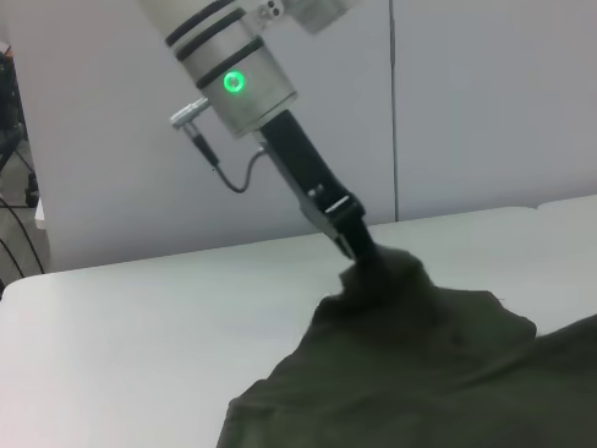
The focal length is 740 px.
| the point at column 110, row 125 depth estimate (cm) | 80 |
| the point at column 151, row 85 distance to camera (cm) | 80 |
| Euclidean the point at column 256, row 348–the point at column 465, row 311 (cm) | 17 |
